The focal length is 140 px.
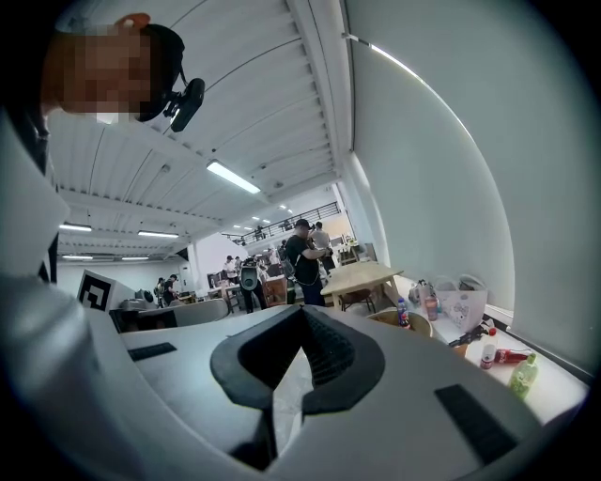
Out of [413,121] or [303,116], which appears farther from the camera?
[303,116]

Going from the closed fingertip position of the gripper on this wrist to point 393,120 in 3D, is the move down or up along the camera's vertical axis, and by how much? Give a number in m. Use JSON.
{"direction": "up", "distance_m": 0.898}

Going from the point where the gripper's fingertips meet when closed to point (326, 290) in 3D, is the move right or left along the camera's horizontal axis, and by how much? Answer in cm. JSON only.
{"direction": "right", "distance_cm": 24.7}

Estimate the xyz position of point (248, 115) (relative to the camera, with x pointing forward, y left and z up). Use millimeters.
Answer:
(1350, 632, 1444)

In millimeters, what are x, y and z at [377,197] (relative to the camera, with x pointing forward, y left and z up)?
(1772, -1041, 517)

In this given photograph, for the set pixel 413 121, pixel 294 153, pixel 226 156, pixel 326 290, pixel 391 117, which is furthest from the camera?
pixel 294 153

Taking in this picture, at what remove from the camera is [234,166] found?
2171mm

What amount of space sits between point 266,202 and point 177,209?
2.17m

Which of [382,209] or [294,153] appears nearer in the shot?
[382,209]

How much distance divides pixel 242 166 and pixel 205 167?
0.63 m

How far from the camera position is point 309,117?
164.1cm

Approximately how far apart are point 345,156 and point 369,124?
103.0cm

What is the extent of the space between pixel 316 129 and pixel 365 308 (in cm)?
286.8

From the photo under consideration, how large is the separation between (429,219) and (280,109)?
6.388 ft

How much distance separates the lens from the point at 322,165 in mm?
2906

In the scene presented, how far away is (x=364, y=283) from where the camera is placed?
1178mm

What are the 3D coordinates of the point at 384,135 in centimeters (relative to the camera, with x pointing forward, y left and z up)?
(99.8, -73.0, 87.8)

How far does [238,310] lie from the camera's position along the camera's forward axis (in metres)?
3.77

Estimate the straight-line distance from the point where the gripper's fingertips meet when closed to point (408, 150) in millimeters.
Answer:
1223

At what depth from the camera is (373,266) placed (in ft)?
5.52

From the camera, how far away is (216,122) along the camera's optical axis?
1288mm

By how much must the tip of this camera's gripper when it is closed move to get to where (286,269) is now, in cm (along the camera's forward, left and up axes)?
(156.2, 16.4, -34.5)

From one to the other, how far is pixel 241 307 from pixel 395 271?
13.846 feet

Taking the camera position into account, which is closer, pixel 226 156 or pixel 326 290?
pixel 326 290

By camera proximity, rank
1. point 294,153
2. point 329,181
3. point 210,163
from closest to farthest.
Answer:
point 210,163, point 294,153, point 329,181

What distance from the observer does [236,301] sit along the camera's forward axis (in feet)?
13.18

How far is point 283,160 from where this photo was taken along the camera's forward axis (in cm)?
240.1
